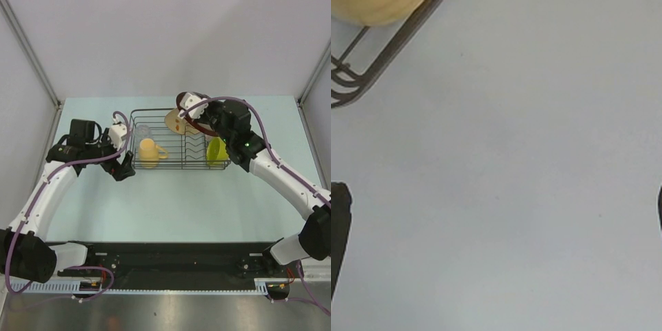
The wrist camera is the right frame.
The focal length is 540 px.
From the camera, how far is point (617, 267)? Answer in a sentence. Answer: Point (617, 267) appears at a camera distance of 35.5cm.
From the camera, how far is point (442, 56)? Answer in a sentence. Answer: Point (442, 56) appears at a camera distance of 34.1cm.
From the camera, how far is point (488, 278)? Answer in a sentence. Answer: Point (488, 278) appears at a camera distance of 35.1cm.
